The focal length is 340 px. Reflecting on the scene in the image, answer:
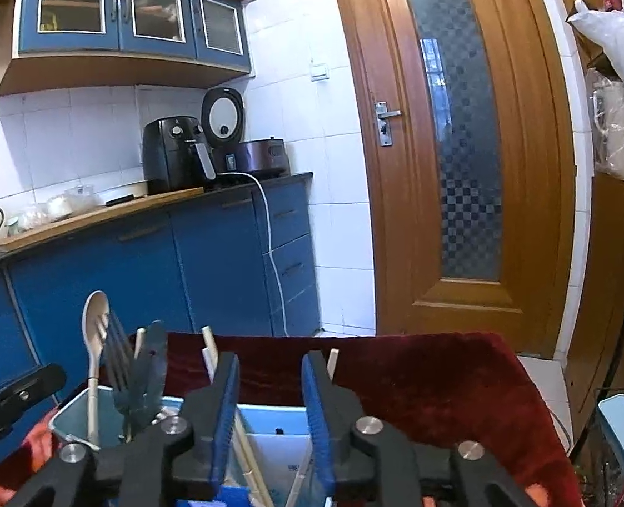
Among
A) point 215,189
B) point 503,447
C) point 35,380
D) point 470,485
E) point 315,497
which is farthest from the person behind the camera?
point 215,189

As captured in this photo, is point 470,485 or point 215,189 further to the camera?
point 215,189

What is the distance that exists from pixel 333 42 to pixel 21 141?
1.273 meters

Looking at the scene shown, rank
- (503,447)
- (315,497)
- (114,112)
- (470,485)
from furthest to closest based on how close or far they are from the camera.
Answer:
(114,112), (503,447), (315,497), (470,485)

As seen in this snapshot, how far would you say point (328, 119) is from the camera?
1383mm

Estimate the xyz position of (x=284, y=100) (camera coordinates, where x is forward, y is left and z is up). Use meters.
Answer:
(1.440, 0.107, 0.696)

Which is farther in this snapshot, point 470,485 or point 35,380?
point 35,380

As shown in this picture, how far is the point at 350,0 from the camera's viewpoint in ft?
3.706

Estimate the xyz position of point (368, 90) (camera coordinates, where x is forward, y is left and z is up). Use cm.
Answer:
(124.6, -23.9, 65.0)

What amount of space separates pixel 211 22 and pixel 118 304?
1.226 metres

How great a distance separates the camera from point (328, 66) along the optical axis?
4.270 ft

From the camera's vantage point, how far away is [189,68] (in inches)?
46.30

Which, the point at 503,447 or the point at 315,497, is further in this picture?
the point at 503,447

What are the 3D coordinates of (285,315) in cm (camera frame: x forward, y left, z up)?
(140.3, 10.7, -25.9)

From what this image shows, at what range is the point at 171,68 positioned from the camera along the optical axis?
1129 millimetres

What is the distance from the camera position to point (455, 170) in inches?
47.22

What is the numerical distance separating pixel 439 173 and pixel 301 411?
1224 millimetres

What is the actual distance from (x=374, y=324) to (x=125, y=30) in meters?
1.596

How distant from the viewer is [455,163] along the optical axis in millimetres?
1190

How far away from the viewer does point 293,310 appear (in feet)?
4.762

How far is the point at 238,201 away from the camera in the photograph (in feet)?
3.648

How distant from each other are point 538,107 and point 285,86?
1071 mm

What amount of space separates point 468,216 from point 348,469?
1.322m
